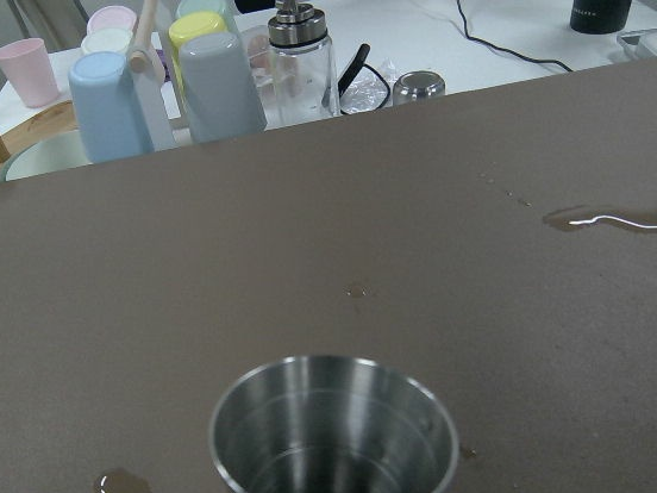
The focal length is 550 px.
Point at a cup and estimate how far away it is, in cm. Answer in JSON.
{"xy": [332, 449], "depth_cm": 21.6}
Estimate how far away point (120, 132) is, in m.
0.50
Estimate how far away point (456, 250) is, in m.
0.33
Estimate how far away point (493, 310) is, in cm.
28.9
